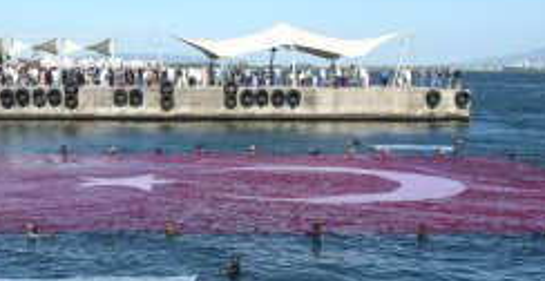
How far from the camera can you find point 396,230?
3718cm

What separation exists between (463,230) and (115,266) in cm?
1467

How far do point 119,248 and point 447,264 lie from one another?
10858 millimetres

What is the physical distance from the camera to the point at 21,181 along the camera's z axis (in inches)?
1817

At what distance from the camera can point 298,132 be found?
7802cm

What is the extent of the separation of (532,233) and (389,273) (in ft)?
31.5

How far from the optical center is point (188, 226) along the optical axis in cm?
3621

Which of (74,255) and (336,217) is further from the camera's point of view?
(336,217)

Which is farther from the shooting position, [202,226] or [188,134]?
[188,134]

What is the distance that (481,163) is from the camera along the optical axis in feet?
194

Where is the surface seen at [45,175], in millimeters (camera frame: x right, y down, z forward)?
(-11834, 1833, 48516)

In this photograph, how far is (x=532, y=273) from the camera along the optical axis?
3125 cm

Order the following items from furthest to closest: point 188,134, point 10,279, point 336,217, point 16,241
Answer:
point 188,134
point 336,217
point 16,241
point 10,279

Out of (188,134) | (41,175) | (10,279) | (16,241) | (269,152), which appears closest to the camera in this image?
(10,279)

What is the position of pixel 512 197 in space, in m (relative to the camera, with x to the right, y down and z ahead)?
(11.16, 2.65, 46.08)

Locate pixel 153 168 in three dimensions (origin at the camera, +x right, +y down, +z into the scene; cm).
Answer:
(-663, 156, 5203)

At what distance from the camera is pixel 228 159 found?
57186mm

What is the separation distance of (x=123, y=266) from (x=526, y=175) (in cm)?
3144

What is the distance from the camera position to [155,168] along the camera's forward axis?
52.0 meters

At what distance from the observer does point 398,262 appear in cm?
3202

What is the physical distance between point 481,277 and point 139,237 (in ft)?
38.3

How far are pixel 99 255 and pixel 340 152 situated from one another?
34309mm

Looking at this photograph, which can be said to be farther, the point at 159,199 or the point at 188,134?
the point at 188,134
